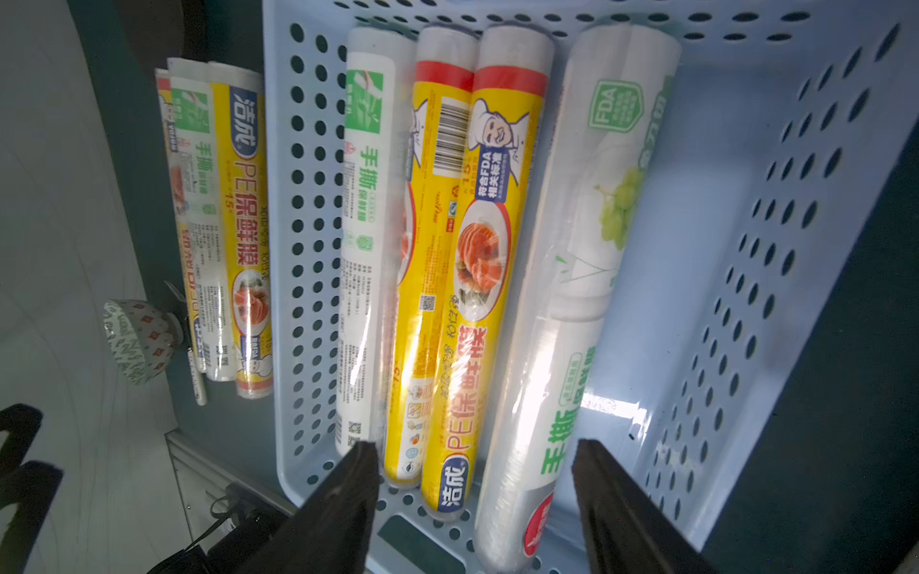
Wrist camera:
Q1. Hand frame: the long white roll located at (623, 58)'s up/down offset from the tool axis?
A) up: 10.6 cm
B) down: 10.6 cm
A1. A) up: 10.6 cm

Q2. Homework: in the wrist camera image, how far above or below the gripper axis is the plastic wrap located at (515, 50)?
A) up: 11.1 cm
B) down: 11.1 cm
A2. A) up: 11.1 cm

Q3. The long white roll located at (623, 58) sideways from the fingers: how far?
A) right: 6.0 cm
B) left: 6.0 cm
A3. A) right: 6.0 cm

